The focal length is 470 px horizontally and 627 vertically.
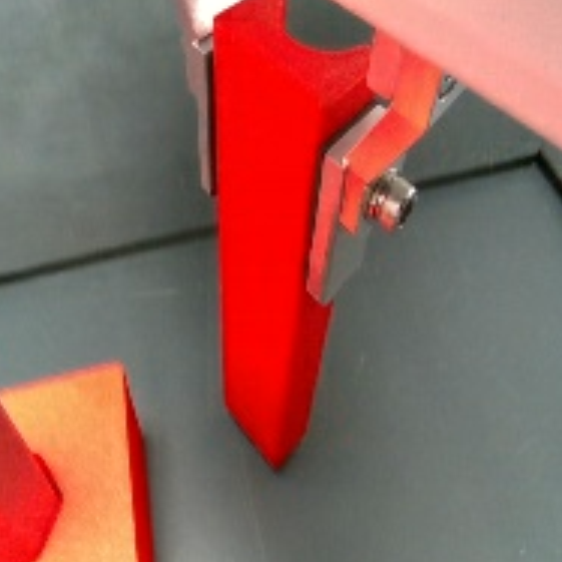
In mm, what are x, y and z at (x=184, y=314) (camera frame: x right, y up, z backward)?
(-56, -15, -273)

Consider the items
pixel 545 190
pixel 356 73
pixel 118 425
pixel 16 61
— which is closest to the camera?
pixel 356 73

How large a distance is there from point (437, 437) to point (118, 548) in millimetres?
162

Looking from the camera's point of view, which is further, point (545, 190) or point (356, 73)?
point (545, 190)

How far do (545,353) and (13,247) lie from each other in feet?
1.028

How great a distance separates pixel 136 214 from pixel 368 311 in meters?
0.148

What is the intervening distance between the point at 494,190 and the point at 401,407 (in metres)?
0.158

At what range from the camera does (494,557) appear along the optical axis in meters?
0.216

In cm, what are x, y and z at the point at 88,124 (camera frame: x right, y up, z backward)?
(-11.5, 7.0, -27.6)

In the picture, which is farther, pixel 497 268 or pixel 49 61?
pixel 497 268

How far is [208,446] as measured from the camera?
23.3 centimetres

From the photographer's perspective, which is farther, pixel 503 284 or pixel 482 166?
pixel 482 166

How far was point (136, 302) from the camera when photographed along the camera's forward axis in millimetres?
275

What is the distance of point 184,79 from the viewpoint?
28.7 centimetres

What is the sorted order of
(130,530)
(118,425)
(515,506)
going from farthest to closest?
(515,506) → (118,425) → (130,530)

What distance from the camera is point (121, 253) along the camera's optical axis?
291 millimetres

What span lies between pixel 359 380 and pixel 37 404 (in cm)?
16.0

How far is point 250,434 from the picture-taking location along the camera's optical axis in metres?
0.220

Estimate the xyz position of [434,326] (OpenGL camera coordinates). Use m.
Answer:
(0.089, -0.020, -0.280)

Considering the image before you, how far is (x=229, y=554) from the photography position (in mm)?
207

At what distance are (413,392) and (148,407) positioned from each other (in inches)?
5.55

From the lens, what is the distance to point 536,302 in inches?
11.53

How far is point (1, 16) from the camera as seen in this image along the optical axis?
258mm
